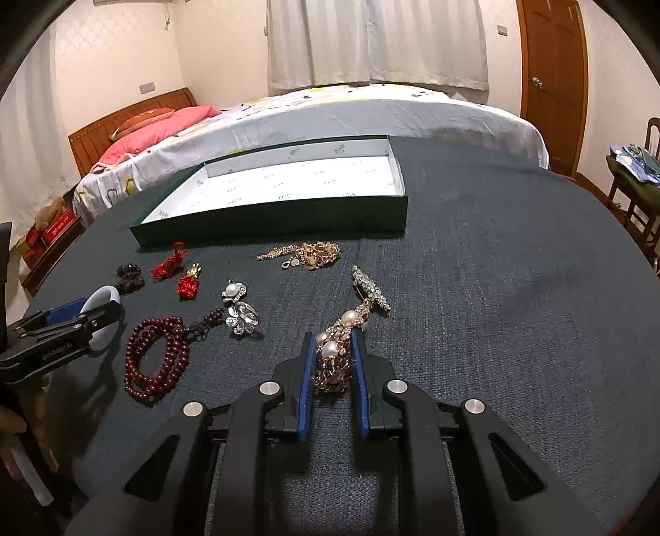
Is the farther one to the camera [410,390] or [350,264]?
[350,264]

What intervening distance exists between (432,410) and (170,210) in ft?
1.304

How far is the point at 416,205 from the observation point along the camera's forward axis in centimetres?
23.9

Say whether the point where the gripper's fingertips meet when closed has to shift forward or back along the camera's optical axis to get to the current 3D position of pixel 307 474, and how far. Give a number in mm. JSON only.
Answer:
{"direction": "back", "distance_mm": 39}

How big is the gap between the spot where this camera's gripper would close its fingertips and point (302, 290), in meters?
0.058

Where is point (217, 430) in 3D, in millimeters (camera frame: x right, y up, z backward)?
(-35, -46, -60)

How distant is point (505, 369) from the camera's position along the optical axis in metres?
0.111

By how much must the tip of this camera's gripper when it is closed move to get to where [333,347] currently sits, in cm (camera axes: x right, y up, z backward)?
(-0.1, 0.3, 1.1)

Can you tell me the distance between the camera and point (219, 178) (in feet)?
1.263

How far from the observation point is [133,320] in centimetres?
17.3

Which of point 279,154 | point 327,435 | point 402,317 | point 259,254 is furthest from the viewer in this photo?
point 279,154

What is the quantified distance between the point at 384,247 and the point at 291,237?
0.083 meters

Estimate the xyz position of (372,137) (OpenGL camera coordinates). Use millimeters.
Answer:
(57, 207, -332)

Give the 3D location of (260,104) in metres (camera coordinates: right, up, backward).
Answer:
(-0.413, 0.970, -1.135)

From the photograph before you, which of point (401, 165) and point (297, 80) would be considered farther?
point (297, 80)

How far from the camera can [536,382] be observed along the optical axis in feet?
0.325

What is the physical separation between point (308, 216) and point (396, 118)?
0.452m

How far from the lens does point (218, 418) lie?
0.215 ft

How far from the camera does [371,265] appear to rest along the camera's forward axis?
0.605 ft

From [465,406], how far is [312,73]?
2080 mm

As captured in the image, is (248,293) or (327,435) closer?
(327,435)

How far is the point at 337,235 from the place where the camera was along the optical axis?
0.705ft

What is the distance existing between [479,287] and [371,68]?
192.1 cm

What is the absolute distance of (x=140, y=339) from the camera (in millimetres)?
149

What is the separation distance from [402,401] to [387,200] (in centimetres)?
15.5

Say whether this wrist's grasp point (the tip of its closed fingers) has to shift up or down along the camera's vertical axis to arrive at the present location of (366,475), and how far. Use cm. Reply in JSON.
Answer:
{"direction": "down", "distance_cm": 5.3}

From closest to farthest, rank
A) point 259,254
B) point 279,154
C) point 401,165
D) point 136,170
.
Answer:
point 259,254 < point 401,165 < point 279,154 < point 136,170
